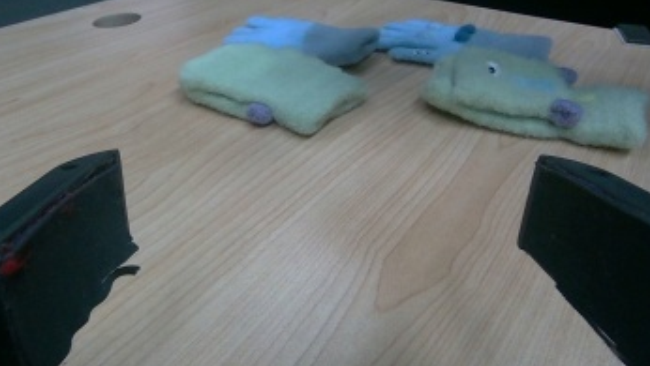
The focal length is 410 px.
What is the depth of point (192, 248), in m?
0.170
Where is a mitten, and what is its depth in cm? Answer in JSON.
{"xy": [260, 83], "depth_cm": 25.1}
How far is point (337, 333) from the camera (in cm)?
13.8
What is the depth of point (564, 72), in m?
0.251
